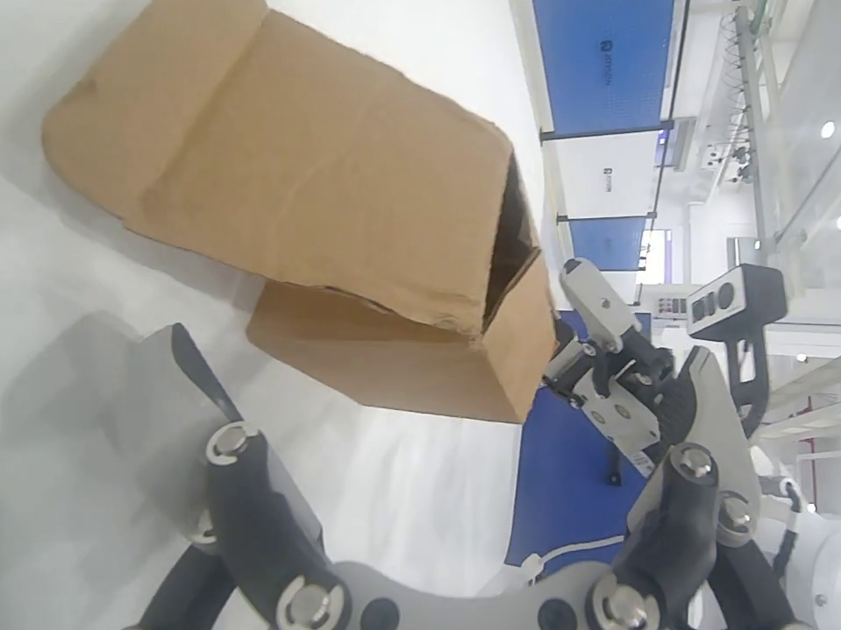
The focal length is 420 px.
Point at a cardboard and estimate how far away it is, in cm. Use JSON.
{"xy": [235, 135], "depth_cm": 9.6}
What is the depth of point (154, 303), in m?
0.106
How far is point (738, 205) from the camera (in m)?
5.874
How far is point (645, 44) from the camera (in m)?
2.824
